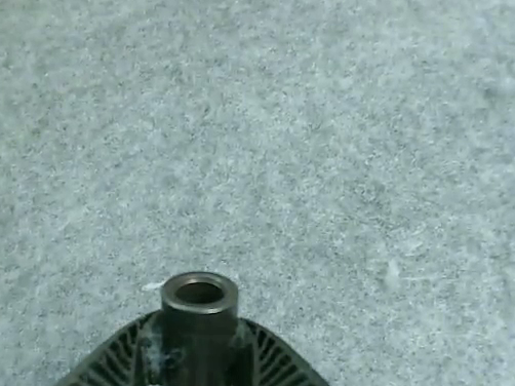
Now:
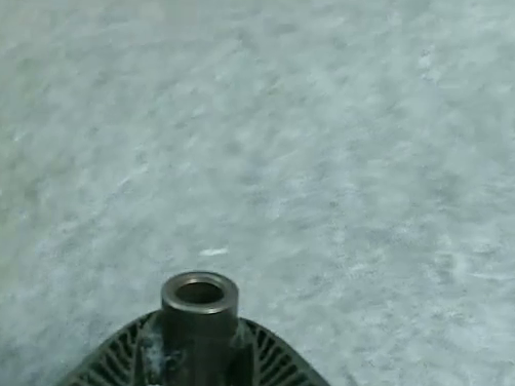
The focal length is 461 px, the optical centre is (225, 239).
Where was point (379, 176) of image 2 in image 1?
[311, 194]
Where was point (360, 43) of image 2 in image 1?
[283, 71]
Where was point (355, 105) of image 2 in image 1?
[283, 129]
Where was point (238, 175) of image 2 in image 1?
[176, 206]
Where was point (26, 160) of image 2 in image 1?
out of view
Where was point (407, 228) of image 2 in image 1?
[342, 241]
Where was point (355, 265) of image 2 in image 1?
[295, 282]
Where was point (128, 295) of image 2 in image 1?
[74, 337]
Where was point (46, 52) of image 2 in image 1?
out of view
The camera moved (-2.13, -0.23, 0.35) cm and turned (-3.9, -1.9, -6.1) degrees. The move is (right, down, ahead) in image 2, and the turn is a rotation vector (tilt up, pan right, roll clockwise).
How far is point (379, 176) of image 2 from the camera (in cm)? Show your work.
Same point in image 1: (311, 194)
Lens distortion: small
Without the rotation = (311, 194) rotated by (3.9, 1.9, 6.1) degrees = (334, 172)
Shift in x = 334 - 379 = -45 px
Pixels from centre = 334 - 225 = 109 px
Depth = (focal length * move right - pixels from centre * move ahead) / shift = (461 * (-2.13) - 109 * 0.35) / (-45) = (-981.93 - 38.15) / (-45) = -1020.08 / (-45) = 22.7 cm
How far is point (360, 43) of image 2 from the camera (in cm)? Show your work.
Same point in image 1: (283, 71)
Lens distortion: small
Without the rotation = (283, 71) rotated by (3.9, 1.9, 6.1) degrees = (320, 42)
Shift in x = 320 - 360 = -40 px
Pixels from centre = 320 - 225 = 95 px
Depth = (focal length * move right - pixels from centre * move ahead) / shift = (461 * (-2.13) - 95 * 0.35) / (-40) = (-981.93 - 33.25) / (-40) = -1015.18 / (-40) = 25.4 cm
